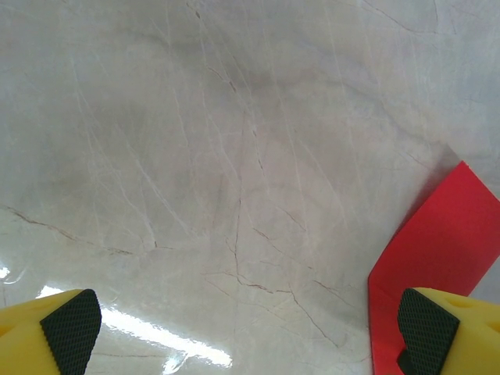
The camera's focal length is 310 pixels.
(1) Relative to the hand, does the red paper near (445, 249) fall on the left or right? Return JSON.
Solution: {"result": "right"}
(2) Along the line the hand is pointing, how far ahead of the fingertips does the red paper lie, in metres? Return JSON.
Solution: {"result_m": 0.112}
